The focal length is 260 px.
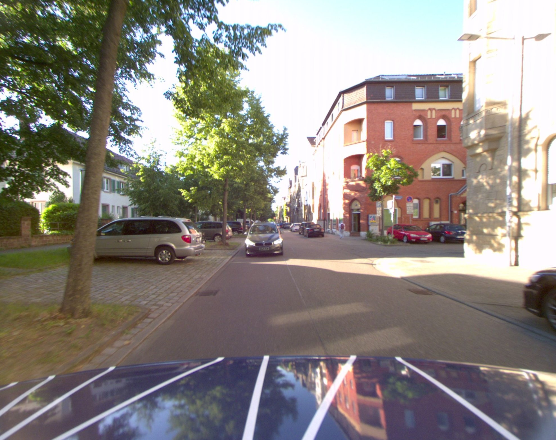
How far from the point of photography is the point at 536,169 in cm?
784

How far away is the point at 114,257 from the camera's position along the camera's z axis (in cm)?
951

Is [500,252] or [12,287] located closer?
[12,287]

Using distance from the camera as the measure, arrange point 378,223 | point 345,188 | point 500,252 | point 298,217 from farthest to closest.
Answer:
point 298,217 → point 345,188 → point 378,223 → point 500,252

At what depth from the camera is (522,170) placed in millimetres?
8231

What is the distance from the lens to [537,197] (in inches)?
308

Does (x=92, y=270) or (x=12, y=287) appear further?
(x=92, y=270)

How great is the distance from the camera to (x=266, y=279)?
7872 mm

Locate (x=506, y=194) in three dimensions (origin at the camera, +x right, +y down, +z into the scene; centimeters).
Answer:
(742, -83, 877)

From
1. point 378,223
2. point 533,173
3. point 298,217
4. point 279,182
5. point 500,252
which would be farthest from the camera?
point 298,217

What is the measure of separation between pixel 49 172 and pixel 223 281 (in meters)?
6.91

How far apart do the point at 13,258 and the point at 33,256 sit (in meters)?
0.65

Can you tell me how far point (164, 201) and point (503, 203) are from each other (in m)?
18.0

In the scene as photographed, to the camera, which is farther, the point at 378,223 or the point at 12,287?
the point at 378,223

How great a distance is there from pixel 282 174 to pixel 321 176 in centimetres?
1201

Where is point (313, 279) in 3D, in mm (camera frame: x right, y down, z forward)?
(1056, 1810, 7795)

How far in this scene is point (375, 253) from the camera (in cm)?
1466

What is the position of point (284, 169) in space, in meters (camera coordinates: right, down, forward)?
(0.59, -5.20, 26.75)

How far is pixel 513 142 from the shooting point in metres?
8.32

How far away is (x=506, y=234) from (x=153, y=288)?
10971 millimetres

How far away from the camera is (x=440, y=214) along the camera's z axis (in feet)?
84.6

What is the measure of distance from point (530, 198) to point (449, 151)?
67.7ft

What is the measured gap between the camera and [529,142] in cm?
801
